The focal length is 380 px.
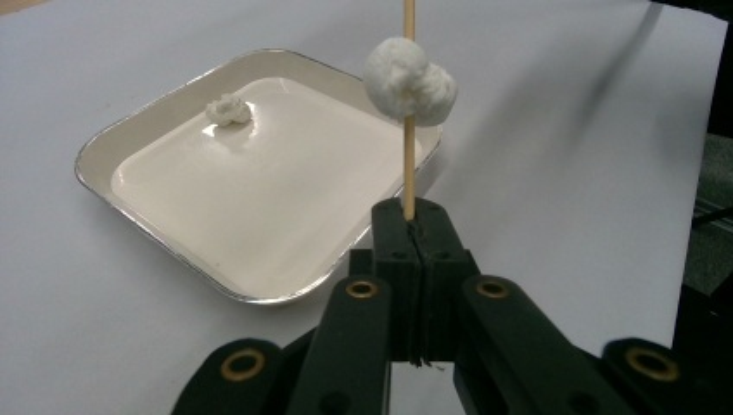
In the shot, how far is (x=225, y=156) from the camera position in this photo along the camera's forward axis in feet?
0.690

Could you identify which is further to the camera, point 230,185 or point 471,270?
point 230,185

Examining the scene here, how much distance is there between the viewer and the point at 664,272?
17.5cm

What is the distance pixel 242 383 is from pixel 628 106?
307mm

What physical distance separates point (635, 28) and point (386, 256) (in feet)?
1.318

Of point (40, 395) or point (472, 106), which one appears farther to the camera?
point (472, 106)

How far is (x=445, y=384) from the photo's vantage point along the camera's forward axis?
0.139 metres

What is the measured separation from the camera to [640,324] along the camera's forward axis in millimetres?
158

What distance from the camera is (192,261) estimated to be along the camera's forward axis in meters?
0.165

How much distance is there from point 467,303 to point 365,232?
108 millimetres

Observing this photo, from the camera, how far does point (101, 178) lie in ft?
0.618

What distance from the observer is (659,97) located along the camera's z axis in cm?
27.2

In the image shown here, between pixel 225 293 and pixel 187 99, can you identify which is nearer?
pixel 225 293

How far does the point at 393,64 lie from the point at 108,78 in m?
0.256

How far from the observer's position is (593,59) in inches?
11.95

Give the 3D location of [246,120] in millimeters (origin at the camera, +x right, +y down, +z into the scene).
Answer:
(-73, -53, 231)

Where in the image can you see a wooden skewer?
[408, 147]

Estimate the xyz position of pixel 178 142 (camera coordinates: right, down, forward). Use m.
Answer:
(-0.108, -0.037, 0.215)
